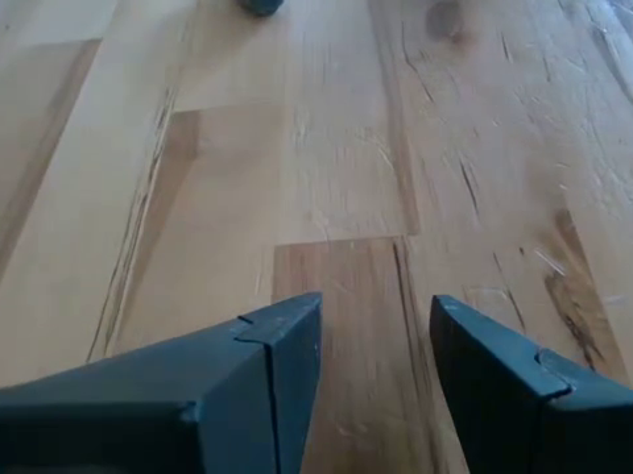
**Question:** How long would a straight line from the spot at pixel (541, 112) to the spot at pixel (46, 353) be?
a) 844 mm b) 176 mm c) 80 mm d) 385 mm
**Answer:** b

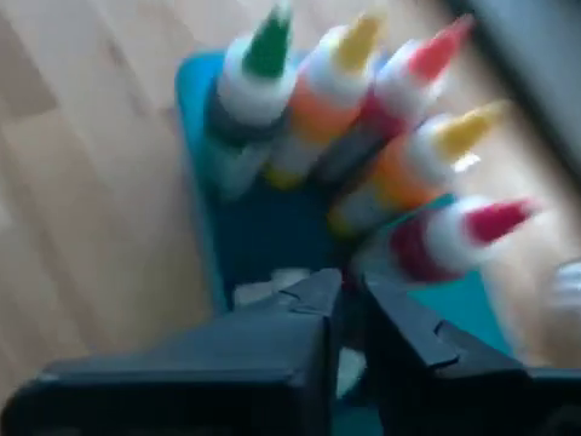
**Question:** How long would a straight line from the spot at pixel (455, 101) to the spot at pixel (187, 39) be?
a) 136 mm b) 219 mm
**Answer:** b

